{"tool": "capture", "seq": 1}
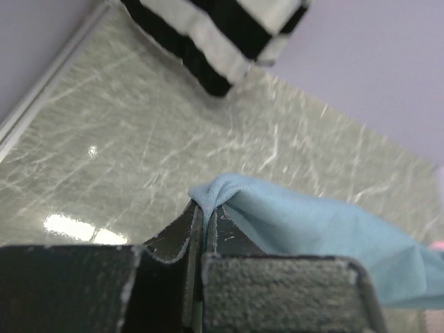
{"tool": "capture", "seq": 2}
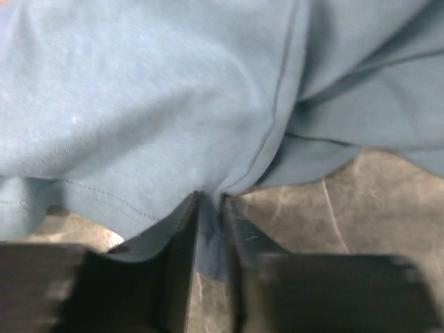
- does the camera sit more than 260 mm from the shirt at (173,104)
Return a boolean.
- False
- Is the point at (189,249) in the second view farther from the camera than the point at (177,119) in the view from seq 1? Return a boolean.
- False
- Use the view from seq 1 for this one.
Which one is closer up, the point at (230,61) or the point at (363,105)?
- The point at (230,61).
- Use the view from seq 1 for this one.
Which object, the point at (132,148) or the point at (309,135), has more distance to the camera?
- The point at (309,135).
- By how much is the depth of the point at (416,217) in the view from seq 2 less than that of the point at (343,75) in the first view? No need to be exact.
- 587 mm.
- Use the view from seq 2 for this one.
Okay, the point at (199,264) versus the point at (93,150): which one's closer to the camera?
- The point at (93,150).
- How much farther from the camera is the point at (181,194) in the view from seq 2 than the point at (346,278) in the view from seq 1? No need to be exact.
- 115 mm.
